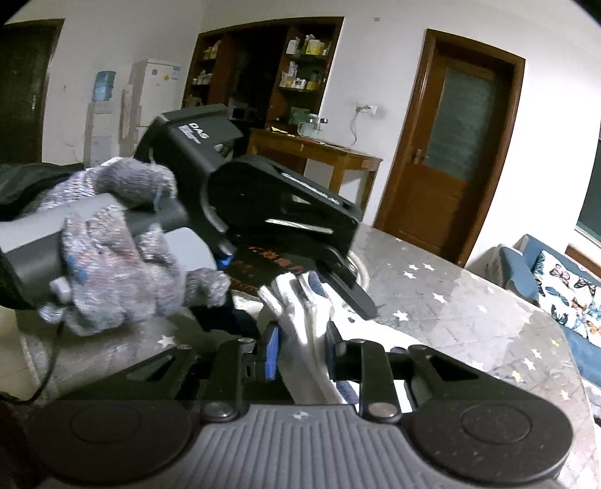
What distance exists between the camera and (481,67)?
1582 millimetres

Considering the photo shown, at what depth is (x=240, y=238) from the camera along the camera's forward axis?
0.169m

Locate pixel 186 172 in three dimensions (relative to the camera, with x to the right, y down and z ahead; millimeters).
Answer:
(-68, -53, 149)

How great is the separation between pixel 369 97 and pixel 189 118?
2432 mm

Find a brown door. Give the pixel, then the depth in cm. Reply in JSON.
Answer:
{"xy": [450, 150], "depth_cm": 203.0}

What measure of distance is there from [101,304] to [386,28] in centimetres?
278.3

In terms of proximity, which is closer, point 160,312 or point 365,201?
point 160,312

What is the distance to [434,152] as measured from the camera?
2120mm

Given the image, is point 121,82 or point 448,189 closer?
point 448,189

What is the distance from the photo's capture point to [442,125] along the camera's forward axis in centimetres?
200.3

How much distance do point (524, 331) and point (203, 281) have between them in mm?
546

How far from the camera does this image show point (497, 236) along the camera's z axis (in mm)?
1791

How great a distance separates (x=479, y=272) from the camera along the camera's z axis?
1931 mm

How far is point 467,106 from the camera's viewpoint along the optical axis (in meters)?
1.810

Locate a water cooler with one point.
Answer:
(101, 112)

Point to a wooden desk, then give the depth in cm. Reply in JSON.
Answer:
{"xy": [319, 154], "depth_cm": 164.8}

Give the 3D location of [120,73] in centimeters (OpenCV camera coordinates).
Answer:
(-227.5, -236.2, 235.2)

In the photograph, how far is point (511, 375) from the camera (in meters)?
0.274

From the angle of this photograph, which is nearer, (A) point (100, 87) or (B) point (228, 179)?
(B) point (228, 179)

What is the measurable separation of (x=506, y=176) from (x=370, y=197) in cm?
119.8
